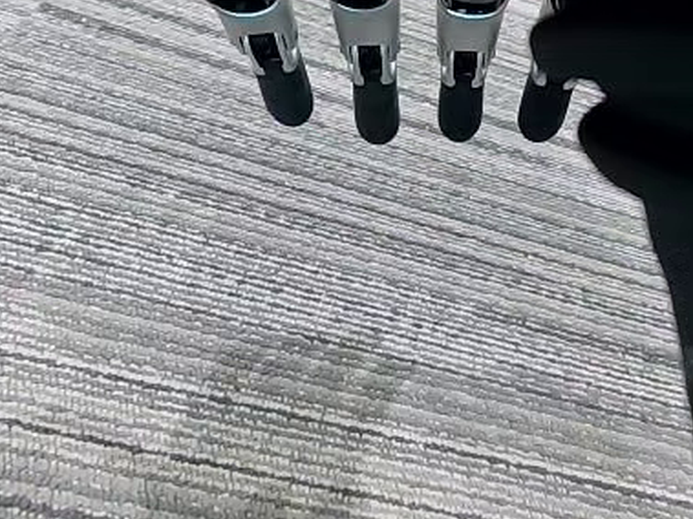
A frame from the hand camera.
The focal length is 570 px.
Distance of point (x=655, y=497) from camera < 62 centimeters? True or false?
True
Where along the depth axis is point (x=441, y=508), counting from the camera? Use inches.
9.7 inches
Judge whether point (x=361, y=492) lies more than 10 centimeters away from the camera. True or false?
True
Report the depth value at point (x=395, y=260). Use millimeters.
331 millimeters
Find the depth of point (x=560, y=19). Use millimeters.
63 millimeters
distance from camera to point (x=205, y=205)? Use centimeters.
32.8 centimeters
